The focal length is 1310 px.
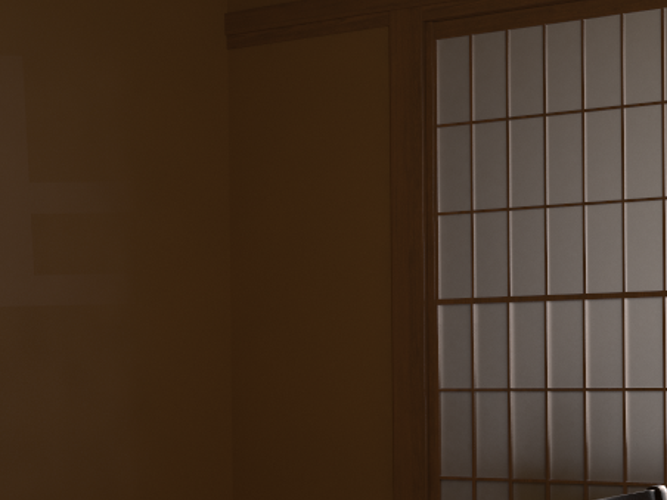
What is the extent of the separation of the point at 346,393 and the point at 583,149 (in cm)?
117

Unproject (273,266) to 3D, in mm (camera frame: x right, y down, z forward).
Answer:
(-209, 60, 4729)

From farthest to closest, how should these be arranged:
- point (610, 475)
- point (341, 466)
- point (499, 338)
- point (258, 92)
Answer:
1. point (499, 338)
2. point (610, 475)
3. point (258, 92)
4. point (341, 466)

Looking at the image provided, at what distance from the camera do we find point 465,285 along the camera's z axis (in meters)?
8.26

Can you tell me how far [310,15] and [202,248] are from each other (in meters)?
0.89

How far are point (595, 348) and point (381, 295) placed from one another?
3.45 m

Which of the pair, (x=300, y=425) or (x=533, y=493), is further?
(x=533, y=493)

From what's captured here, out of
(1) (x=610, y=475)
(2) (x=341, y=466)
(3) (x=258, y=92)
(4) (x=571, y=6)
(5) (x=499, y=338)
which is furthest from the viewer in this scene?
(5) (x=499, y=338)

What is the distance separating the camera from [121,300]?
4.35 metres

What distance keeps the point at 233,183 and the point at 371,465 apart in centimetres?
116

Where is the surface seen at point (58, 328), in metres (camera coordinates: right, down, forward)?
(-0.83, 0.24, 4.11)

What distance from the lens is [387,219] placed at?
14.7 ft

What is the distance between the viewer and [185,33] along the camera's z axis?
4.72 metres

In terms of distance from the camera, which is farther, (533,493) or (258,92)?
(533,493)

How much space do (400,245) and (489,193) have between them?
387cm

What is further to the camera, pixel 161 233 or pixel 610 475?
pixel 610 475

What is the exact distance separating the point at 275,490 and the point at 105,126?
4.52ft

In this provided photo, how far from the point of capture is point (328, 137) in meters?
4.64

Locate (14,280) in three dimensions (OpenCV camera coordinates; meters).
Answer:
(-0.93, 0.10, 3.98)

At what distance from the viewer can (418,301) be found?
14.4 ft

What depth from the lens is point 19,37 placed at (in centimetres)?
408

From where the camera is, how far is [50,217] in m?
4.12

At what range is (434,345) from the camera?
4362 mm
